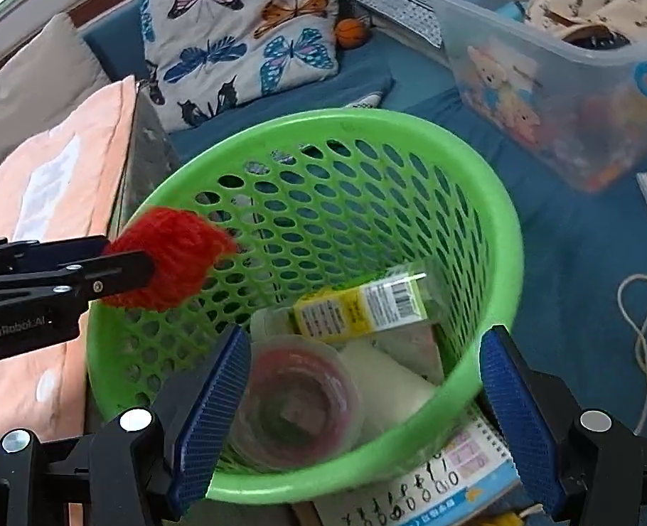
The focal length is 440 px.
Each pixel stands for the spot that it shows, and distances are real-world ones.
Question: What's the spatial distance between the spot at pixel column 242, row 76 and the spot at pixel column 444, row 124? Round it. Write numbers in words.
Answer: fifty-eight centimetres

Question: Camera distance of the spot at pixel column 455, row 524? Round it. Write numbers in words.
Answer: thirty-one centimetres

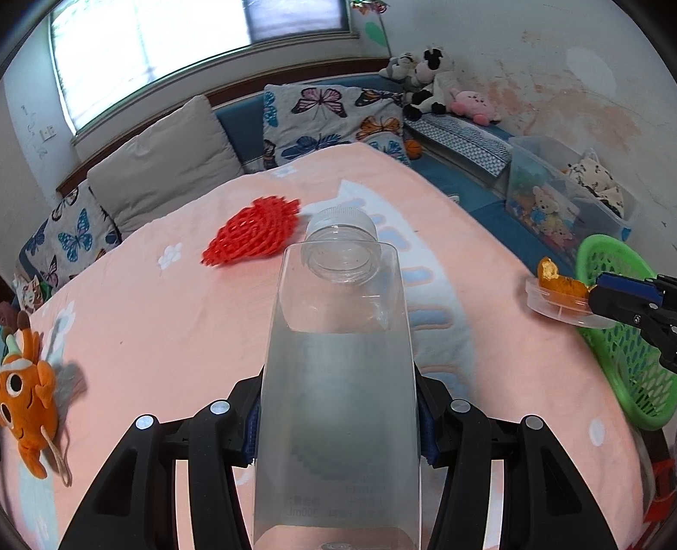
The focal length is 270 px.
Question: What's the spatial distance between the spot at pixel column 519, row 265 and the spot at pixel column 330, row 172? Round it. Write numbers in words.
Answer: twenty-eight centimetres

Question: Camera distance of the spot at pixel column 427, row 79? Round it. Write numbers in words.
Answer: eighty-eight centimetres

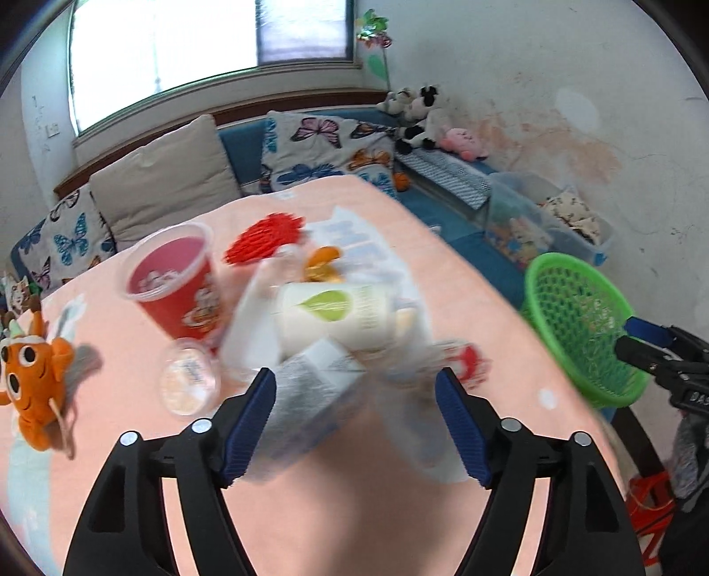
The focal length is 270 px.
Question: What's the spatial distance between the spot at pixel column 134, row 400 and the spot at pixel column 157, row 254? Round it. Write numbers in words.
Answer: fifteen centimetres

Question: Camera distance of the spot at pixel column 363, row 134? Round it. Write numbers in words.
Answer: one hundred four centimetres

